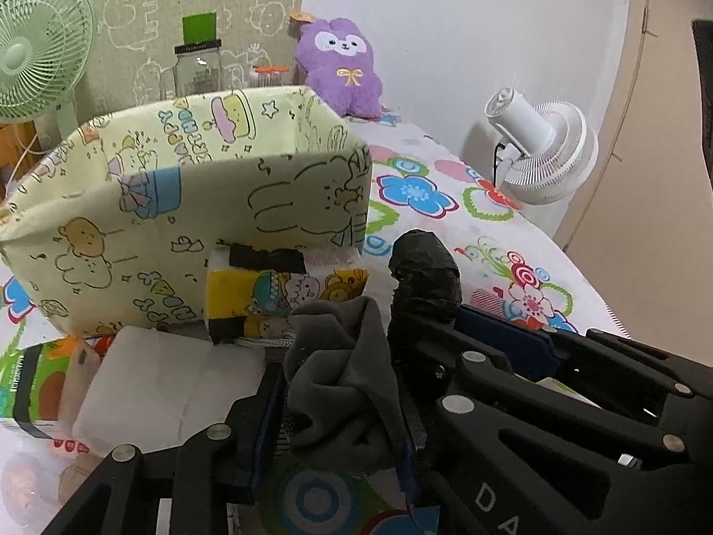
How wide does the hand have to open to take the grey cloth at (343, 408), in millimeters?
29
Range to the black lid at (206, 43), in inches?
13.1
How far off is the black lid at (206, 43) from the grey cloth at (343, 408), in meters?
0.488
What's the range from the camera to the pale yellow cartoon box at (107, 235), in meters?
0.118
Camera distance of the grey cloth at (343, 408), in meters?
0.078
